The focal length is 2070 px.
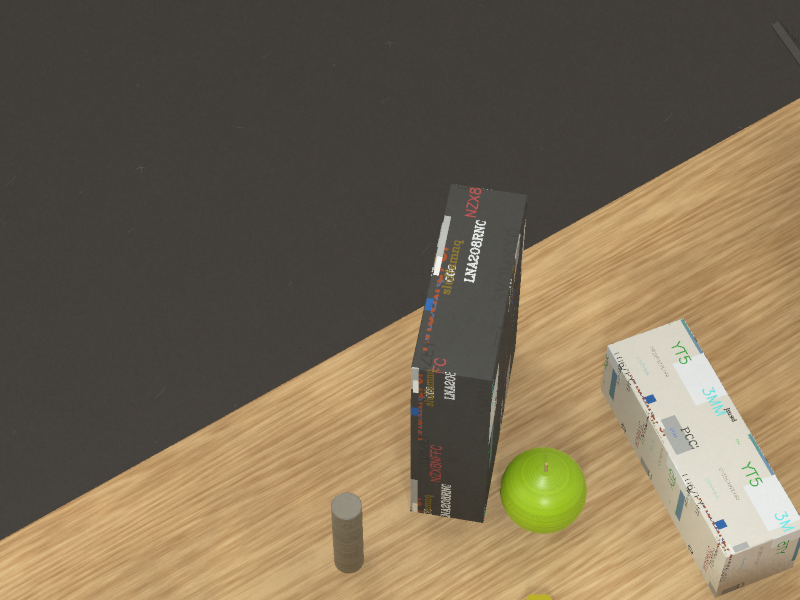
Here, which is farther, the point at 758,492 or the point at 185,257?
the point at 185,257

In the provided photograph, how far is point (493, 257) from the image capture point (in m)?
1.503

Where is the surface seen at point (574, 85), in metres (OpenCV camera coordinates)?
(0.234, -0.287, 2.773)

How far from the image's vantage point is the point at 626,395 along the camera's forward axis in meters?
1.626

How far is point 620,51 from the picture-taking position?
110.51 inches

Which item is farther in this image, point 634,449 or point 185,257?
point 185,257

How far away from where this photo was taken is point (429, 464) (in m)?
1.557

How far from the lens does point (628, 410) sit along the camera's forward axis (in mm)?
1634

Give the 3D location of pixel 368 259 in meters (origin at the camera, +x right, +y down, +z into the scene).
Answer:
(-0.040, -0.051, 2.613)

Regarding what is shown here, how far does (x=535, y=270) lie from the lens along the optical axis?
1.754 metres

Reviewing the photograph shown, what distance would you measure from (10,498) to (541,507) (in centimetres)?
102.5

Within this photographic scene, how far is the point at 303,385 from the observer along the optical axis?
1690 millimetres

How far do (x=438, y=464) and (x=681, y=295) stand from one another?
12.03 inches

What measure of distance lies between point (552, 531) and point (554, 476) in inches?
1.81

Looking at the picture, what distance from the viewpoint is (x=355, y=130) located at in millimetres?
2731

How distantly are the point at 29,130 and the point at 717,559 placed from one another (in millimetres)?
1452

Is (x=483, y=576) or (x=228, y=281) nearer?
(x=483, y=576)

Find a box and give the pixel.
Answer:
(465, 352)
